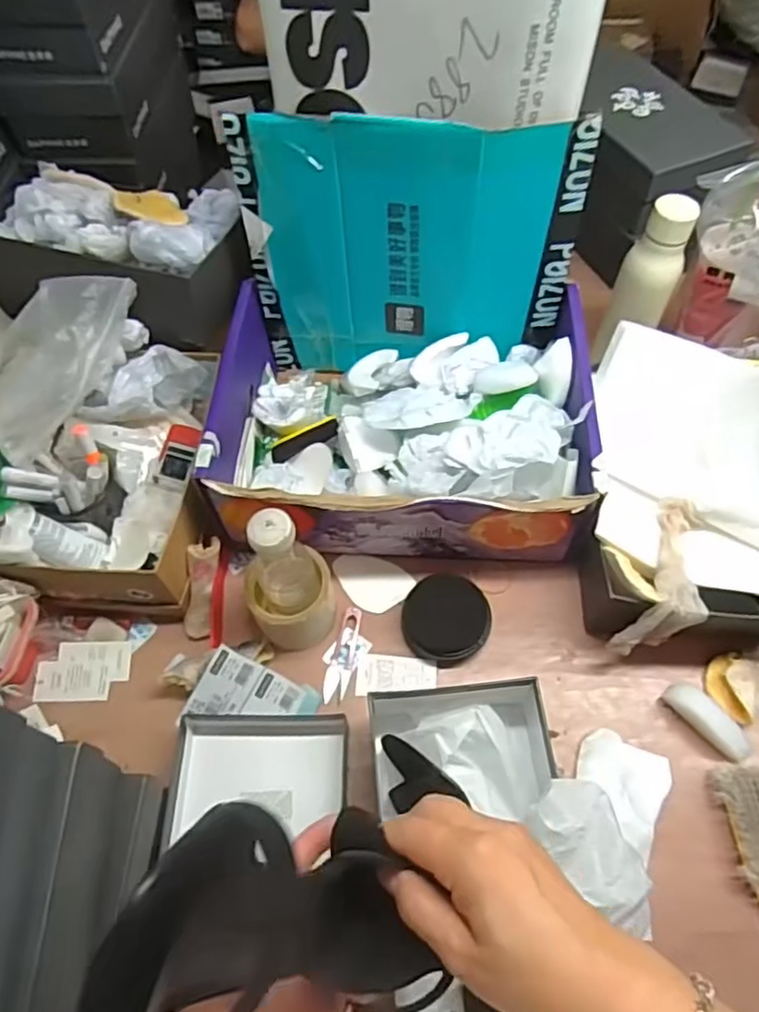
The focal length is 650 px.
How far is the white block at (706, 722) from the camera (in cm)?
63.9
